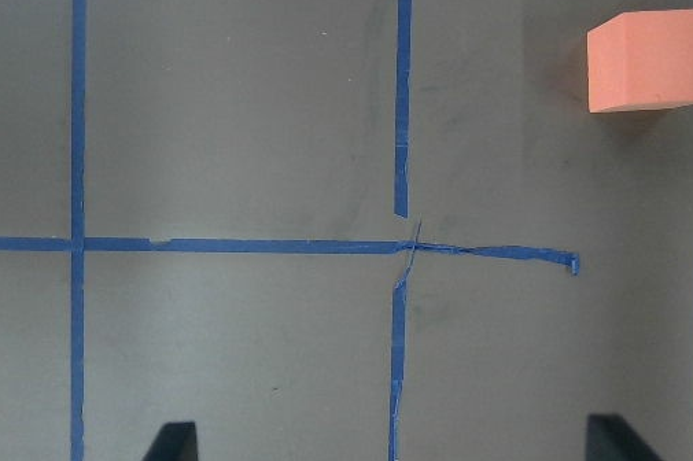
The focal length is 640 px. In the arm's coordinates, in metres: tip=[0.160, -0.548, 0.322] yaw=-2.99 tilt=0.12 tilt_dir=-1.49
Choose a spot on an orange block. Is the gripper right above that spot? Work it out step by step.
Orange block: at (649, 58)
Going straight down, the gripper lands at: (357, 287)
Error right in the picture: about 0.195 m
Error up in the picture: about 0.154 m
Picture right, in the arm's axes = (cos(yaw), sin(yaw)) = (cos(-2.99), sin(-2.99)) = (-0.989, -0.151)
Picture up, in the arm's axes = (-sin(yaw), cos(yaw)) = (0.151, -0.989)
Move = error right * picture right + error up * picture up = 0.195 * (-0.989, -0.151) + 0.154 * (0.151, -0.989) = (-0.170, -0.182) m
Target = tip + move = (0.160, -0.548) + (-0.170, -0.182) = (-0.010, -0.730) m
Length of the move = sqrt((-0.170)^2 + (-0.182)^2) = 0.249 m
Lined up (within 0.02 m)? 0.249 >= 0.02, so no
